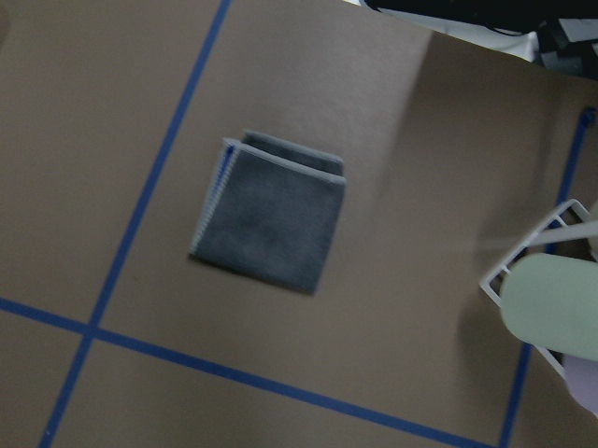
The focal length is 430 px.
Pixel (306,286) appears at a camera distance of 41.5 cm.
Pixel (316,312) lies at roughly 41.7 cm from the camera.
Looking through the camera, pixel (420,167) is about 44.2 cm away.
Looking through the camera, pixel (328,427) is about 40.6 cm away.
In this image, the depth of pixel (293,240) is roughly 41.3 cm.
